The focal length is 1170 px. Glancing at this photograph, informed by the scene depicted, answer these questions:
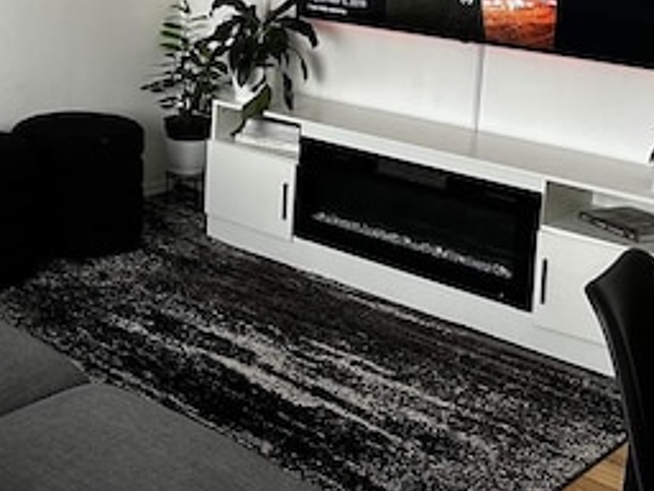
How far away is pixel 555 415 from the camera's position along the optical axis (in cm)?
348

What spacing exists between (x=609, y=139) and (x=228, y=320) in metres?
1.37

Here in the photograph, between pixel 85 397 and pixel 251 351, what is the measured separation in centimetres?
132

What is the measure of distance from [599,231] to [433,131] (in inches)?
29.1

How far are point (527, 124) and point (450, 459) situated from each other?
4.73 feet

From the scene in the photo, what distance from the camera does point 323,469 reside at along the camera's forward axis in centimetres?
305

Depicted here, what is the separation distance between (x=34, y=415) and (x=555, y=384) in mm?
1852

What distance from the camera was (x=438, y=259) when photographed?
4049 mm

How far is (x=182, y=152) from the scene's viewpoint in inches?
196

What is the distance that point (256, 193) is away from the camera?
14.5 ft

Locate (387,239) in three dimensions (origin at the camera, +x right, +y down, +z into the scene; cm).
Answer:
(20, -3, 415)

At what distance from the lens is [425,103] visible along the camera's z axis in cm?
441

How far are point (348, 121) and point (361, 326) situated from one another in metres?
0.79

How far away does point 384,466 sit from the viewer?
3.09 meters

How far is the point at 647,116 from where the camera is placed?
3.90 metres

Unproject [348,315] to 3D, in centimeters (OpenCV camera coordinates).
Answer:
(6, 23, 404)

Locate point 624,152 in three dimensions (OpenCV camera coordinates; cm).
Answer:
(95, -31, 399)

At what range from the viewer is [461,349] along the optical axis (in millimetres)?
3859
